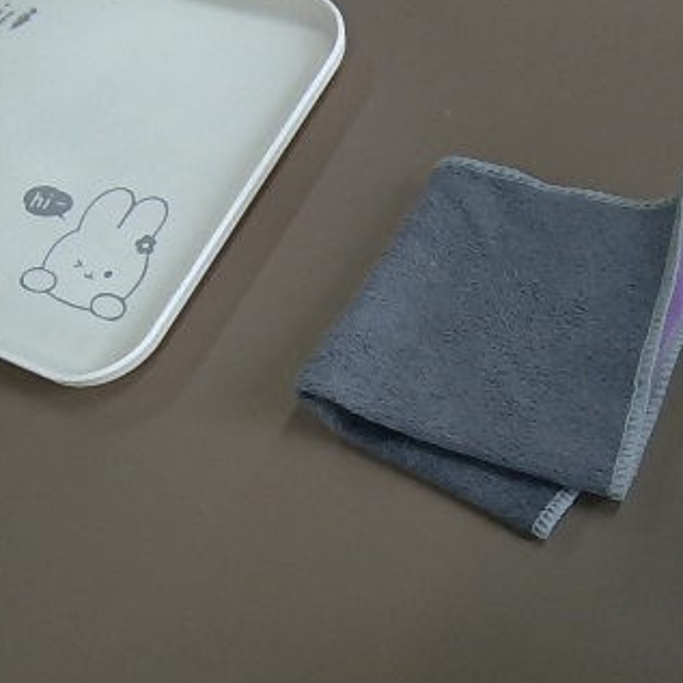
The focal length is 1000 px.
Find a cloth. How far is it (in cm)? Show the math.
Pixel: (498, 360)
Edges: (395, 243), (664, 385)
Apparent span = √((664 - 395)² + (385 - 243)²) = 304 px
Physical span ≈ 11.8 cm
Distance = focal length · physical span / apparent span = 1000 · 11.8 / 304 = 38.8 cm
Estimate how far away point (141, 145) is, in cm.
46.6
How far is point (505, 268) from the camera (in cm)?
38.3
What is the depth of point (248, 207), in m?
0.437
